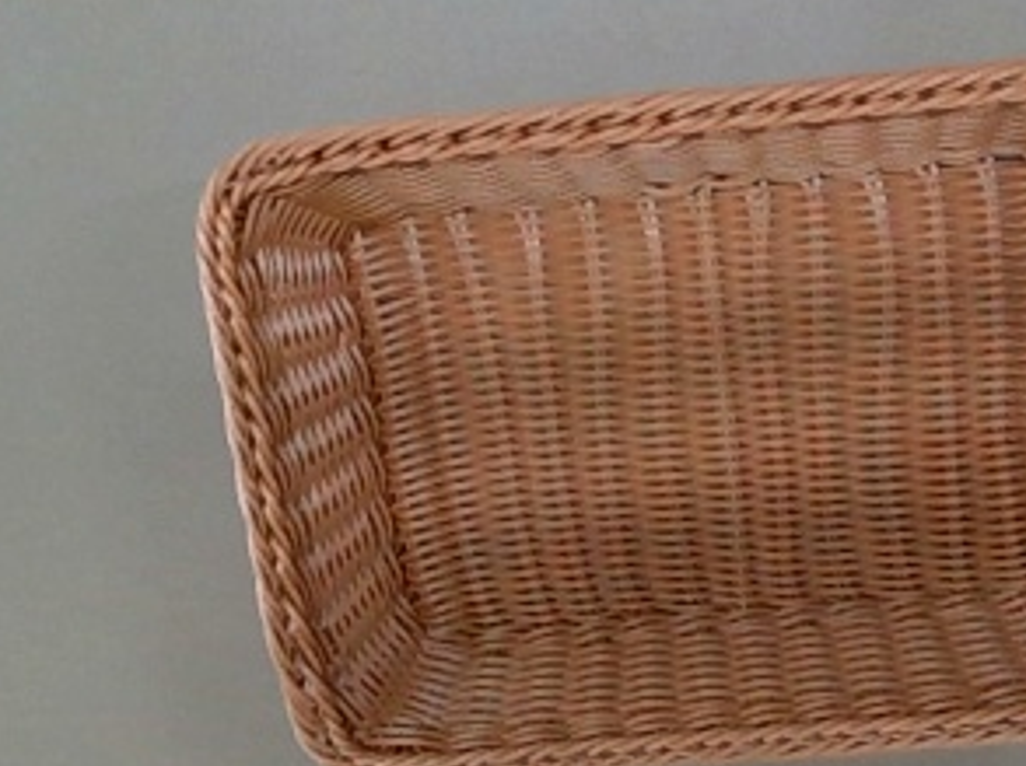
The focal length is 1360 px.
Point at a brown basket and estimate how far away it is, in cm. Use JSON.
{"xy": [761, 421], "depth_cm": 53.1}
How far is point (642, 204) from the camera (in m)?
0.515
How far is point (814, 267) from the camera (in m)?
0.518
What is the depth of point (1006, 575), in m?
0.542
